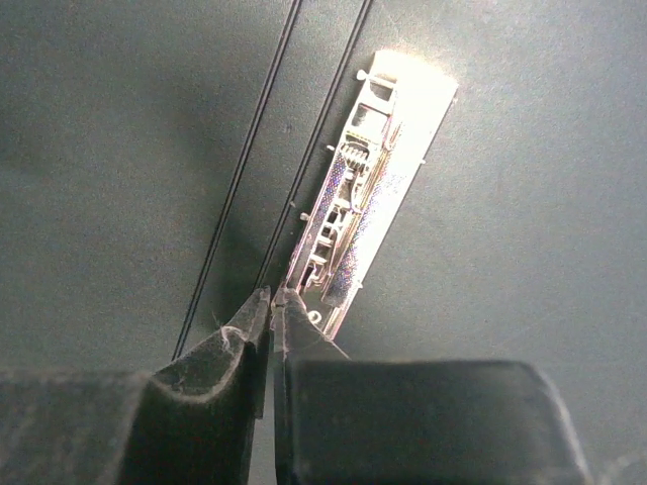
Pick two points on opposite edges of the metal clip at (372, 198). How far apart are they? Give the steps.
Actual size ~ 2.6 cm
Endpoints: (327, 176), (397, 211)
Size in the image = sqrt((397 - 327)**2 + (211 - 176)**2) = 78 px
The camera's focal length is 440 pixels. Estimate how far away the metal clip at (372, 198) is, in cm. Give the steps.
Distance = focal length * actual size / size in the image = 440 * 2.6 / 78 = 14.7 cm
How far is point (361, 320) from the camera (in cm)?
16.7
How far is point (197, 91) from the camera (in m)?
0.139
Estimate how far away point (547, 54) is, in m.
0.134
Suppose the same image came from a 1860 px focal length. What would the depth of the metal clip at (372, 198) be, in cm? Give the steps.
Distance = focal length * actual size / size in the image = 1860 * 2.6 / 78 = 62.0 cm
